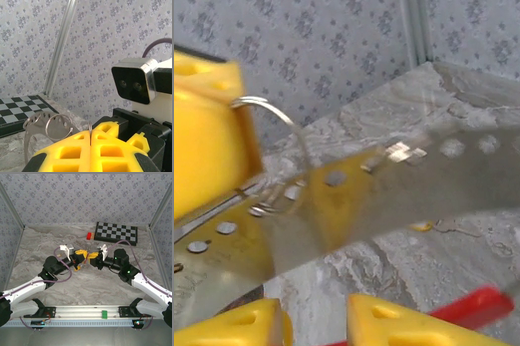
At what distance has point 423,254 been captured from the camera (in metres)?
0.44

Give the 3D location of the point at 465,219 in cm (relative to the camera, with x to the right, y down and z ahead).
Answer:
(13.7, 5.4, 46.9)

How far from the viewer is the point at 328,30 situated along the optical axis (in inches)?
29.31

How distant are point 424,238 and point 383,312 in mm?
389

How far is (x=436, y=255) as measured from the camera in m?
0.44

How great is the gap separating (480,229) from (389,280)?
0.12 meters

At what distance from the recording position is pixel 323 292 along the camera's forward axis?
431mm

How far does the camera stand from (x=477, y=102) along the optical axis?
66.4cm

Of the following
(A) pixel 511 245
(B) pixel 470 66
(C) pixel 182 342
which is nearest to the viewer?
(C) pixel 182 342

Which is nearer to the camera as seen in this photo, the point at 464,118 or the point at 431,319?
the point at 431,319

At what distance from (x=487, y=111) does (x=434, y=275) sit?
0.33 m

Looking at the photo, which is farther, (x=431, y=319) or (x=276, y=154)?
(x=276, y=154)

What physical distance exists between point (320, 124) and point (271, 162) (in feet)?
0.41

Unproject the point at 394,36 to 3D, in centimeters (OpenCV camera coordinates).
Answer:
(10.0, -29.0, 83.2)

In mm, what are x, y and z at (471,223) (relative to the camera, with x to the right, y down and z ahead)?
(142, 57, 464)

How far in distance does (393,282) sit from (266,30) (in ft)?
1.61

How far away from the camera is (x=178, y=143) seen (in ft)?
0.22

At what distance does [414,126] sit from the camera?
65.1 centimetres

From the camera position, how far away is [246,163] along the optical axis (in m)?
0.07

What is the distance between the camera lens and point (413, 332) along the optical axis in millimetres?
73

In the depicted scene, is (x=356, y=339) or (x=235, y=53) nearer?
(x=356, y=339)

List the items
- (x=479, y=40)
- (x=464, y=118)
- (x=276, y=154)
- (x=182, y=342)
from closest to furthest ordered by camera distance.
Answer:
(x=182, y=342) < (x=464, y=118) < (x=276, y=154) < (x=479, y=40)
